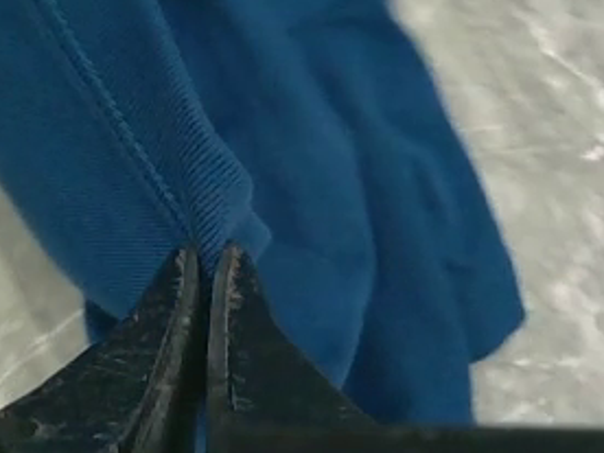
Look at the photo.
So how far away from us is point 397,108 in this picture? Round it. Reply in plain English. The range from the camera to point 397,108 is 28 centimetres.
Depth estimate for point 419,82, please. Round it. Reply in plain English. Point 419,82 is at a depth of 29 centimetres.
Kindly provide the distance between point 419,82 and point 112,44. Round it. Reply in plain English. Point 419,82 and point 112,44 are 13 centimetres apart.
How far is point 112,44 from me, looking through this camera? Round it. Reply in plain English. Measured from the camera, point 112,44 is 18 centimetres away.
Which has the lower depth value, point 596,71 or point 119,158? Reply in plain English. Of point 596,71 and point 119,158, the shallower in depth is point 119,158.
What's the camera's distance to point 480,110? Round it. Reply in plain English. From the viewpoint of this photo, point 480,110 is 30 centimetres away.
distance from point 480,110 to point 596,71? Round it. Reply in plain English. The real-world distance between point 480,110 and point 596,71 is approximately 5 centimetres.
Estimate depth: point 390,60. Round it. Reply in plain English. The z-distance from the camera to point 390,60 is 28 centimetres.
